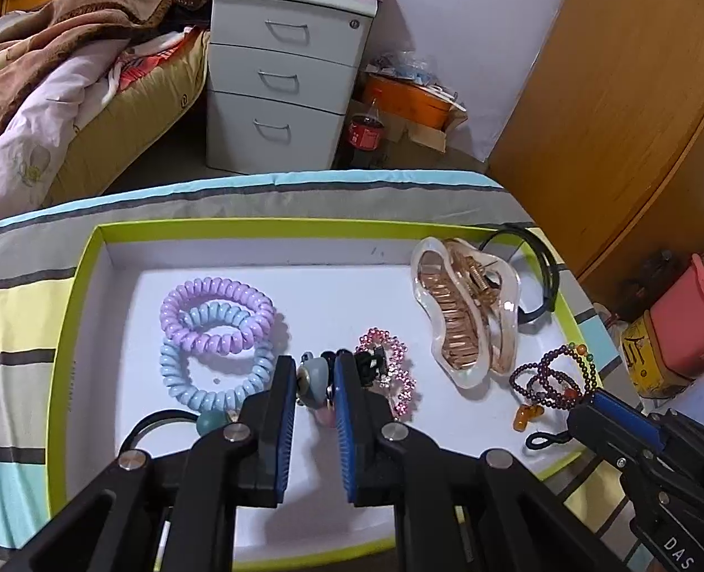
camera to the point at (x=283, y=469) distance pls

7.2 cm, roughly.

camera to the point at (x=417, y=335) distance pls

19.0 cm, roughly.

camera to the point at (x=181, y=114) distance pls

69.0 cm, roughly.

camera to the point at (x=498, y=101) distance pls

112.2 cm, roughly.

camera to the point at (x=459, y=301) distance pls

17.5 cm, roughly.

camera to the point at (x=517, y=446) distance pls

16.5 cm, roughly.

